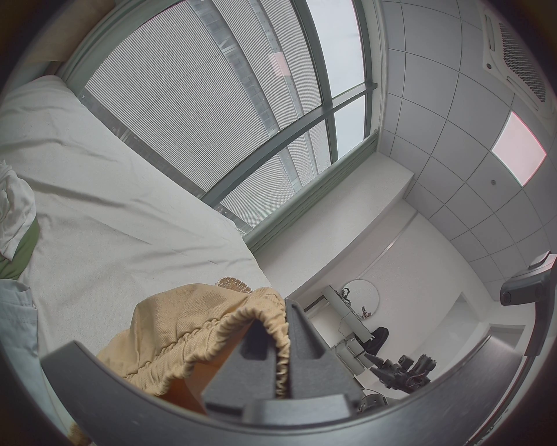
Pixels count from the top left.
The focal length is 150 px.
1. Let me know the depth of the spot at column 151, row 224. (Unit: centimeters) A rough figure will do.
49 centimeters
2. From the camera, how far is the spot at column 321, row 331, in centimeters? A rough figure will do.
214 centimeters
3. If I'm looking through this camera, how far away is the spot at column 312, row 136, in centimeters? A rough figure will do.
156 centimeters
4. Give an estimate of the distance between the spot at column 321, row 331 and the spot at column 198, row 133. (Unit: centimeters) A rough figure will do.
307 centimeters
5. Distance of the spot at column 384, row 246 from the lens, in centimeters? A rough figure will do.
232 centimeters
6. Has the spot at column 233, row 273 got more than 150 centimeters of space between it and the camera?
no
